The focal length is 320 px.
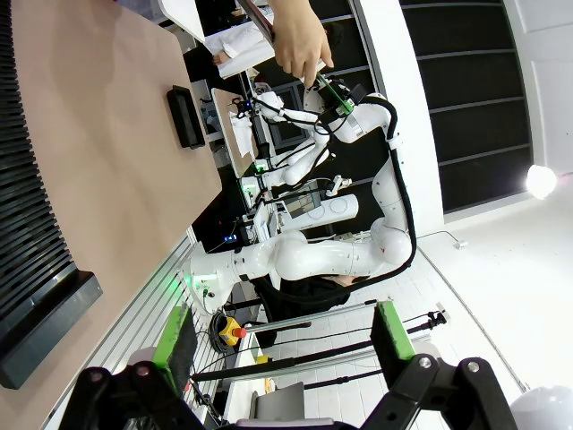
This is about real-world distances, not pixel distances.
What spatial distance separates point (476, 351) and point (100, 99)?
3.235 metres

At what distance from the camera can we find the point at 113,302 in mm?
418

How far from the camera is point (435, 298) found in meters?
3.425

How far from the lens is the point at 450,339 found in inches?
108.82

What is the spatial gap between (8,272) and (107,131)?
345mm

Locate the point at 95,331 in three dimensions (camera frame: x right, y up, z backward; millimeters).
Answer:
(-251, -146, -359)

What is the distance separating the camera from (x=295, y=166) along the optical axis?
7.015 ft

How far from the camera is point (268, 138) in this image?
4.185m

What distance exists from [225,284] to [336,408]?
2203 millimetres

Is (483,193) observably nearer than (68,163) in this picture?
No

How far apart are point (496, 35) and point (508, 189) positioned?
2.687 meters

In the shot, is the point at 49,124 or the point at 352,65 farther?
the point at 352,65

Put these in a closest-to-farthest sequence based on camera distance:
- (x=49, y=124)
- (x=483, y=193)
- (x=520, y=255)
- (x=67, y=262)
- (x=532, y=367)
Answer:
(x=67, y=262)
(x=49, y=124)
(x=532, y=367)
(x=520, y=255)
(x=483, y=193)

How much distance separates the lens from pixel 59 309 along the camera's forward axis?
26.2 centimetres

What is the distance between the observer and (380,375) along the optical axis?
2750mm

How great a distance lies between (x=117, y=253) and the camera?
46.1 centimetres

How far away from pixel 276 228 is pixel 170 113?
2013 millimetres

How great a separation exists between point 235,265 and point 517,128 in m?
5.605

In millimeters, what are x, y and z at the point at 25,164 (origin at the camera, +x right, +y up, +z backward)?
(-291, 62, -275)

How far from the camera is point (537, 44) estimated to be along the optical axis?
3.381 m

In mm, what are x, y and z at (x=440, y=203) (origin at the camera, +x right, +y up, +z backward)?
(2444, 253, -4727)

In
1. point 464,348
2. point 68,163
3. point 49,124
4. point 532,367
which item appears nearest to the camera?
point 49,124

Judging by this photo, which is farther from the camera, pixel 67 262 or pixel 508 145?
pixel 508 145
